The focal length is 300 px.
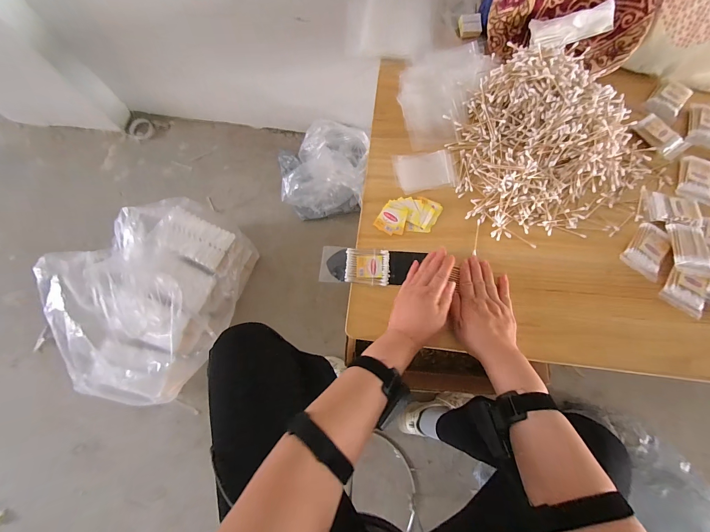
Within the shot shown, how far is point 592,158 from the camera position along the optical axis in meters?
0.53

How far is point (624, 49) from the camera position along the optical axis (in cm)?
56.9

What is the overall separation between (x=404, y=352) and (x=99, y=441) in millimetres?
1126

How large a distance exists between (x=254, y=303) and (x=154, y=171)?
69.8cm

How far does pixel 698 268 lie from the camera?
0.48 metres

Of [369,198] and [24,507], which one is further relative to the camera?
[24,507]

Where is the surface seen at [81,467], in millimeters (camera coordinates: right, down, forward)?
(-851, 627, 936)

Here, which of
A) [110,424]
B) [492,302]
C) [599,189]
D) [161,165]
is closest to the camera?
[492,302]

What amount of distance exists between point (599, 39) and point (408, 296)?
63.0cm

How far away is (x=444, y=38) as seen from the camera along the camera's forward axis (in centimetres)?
63.4

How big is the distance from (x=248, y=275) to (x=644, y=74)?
1.11 meters

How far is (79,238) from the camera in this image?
1.07 meters

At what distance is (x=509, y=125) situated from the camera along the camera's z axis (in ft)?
1.88

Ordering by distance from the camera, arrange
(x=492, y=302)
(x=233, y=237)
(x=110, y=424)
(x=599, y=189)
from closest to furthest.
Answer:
(x=492, y=302) < (x=599, y=189) < (x=233, y=237) < (x=110, y=424)

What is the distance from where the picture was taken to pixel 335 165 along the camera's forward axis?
986mm

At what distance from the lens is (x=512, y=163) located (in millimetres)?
551

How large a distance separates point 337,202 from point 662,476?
110.1cm

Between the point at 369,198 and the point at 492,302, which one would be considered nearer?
the point at 492,302

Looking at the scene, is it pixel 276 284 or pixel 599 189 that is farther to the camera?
pixel 276 284

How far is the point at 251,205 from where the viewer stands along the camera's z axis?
111.9 cm

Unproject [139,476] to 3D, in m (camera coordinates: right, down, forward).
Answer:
(-0.689, 0.674, 0.964)

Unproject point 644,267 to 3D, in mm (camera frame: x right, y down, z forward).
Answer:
(488, 2, 508)

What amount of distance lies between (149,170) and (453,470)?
1499 millimetres
